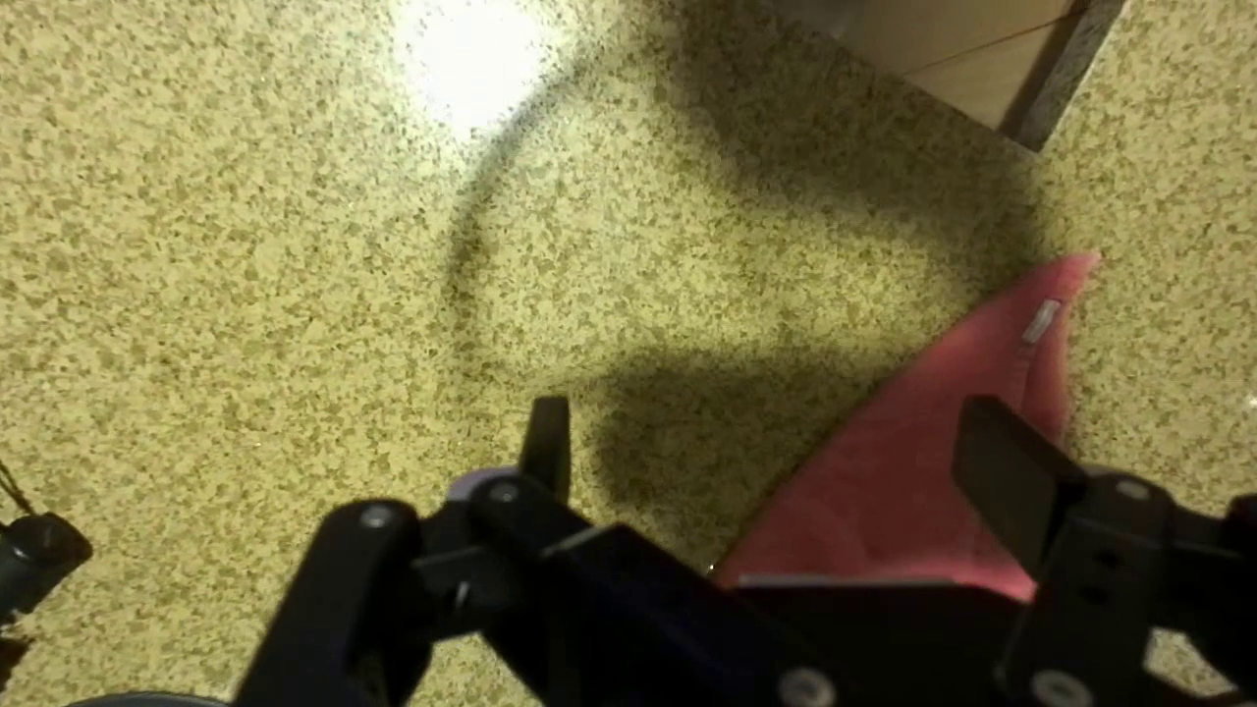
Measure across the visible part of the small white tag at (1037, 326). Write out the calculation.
Actual span: about 3.0 cm
Endpoints: (1027, 343), (1055, 300)
Apparent span = sqrt((1055 - 1027)^2 + (343 - 300)^2) = 51 px
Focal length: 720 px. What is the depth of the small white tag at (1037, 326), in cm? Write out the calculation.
Distance from the camera = focal length * actual span / apparent span = 720 * 3.0 / 51 = 42.4 cm
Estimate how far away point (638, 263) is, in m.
0.424
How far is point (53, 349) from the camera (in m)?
0.406
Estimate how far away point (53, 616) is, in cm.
43.9
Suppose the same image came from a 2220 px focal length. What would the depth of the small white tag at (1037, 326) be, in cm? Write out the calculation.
Distance from the camera = focal length * actual span / apparent span = 2220 * 3.0 / 51 = 130.6 cm
